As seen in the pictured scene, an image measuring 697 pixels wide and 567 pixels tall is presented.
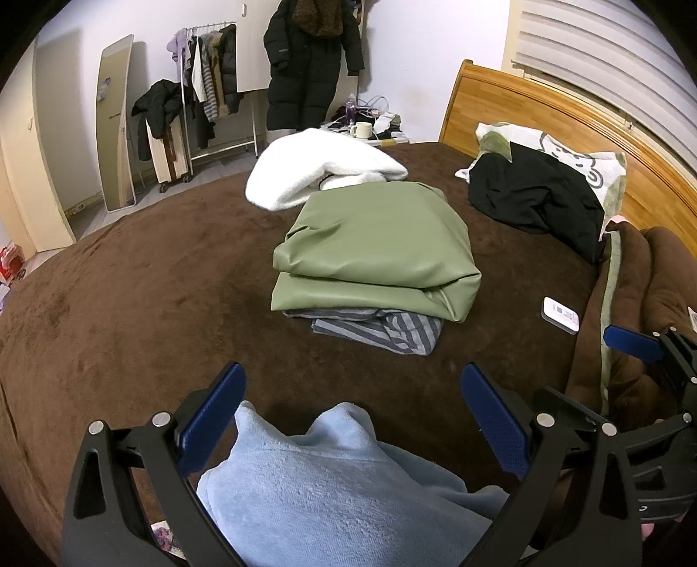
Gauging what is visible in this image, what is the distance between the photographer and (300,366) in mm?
334

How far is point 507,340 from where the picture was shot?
377mm

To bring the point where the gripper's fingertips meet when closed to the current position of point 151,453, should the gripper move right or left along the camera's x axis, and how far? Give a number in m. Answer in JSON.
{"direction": "left", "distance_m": 0.052}

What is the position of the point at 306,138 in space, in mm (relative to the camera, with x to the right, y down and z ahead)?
(-126, -431, 671)

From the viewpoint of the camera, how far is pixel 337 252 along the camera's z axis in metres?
0.307

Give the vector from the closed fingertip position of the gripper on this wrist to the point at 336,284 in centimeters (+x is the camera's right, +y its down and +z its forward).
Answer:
(-1.7, -4.3, 18.1)

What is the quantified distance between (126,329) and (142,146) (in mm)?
1813

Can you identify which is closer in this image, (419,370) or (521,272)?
(419,370)

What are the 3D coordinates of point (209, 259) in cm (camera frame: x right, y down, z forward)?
(-26.2, -5.9, 45.2)

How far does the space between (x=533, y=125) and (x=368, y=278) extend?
1.035 metres

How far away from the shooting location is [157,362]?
302mm

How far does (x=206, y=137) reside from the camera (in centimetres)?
151.5

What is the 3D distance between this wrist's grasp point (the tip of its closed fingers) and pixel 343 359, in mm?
221

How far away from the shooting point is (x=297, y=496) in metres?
0.115

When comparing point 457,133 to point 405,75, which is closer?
point 457,133

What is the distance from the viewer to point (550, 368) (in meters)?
0.340

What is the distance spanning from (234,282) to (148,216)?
394 mm

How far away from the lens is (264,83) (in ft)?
3.945

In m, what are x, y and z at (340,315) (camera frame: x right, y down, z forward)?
(-0.014, 0.031, 0.344)

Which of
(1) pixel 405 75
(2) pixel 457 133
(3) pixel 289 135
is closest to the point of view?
(3) pixel 289 135

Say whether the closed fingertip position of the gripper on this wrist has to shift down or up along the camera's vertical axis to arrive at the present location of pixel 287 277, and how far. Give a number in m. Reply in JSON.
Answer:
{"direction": "up", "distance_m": 0.053}

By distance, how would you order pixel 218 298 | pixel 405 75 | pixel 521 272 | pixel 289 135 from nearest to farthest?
pixel 218 298 → pixel 521 272 → pixel 289 135 → pixel 405 75

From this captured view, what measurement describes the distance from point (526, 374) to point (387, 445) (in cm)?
24.0

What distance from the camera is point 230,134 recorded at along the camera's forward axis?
71.76 inches

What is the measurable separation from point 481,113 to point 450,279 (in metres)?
1.064

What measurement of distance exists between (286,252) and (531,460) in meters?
0.297
